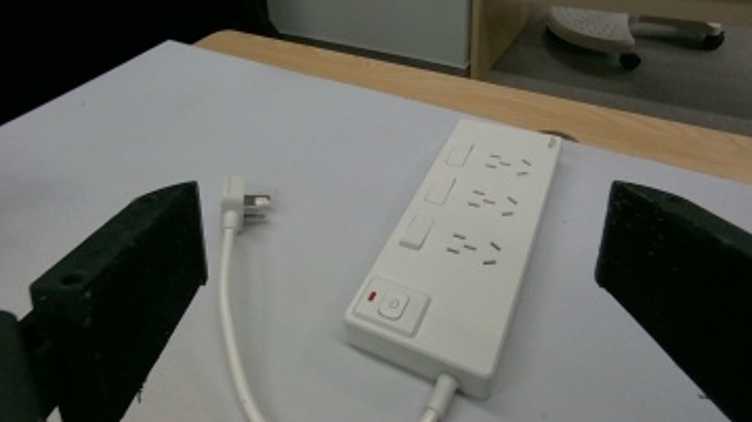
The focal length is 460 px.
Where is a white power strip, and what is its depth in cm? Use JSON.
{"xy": [429, 315], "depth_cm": 25.3}
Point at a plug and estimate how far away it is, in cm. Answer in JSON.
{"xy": [242, 206], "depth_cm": 33.6}
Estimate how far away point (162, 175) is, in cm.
42.2
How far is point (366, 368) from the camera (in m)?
0.260
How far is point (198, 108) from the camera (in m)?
0.513
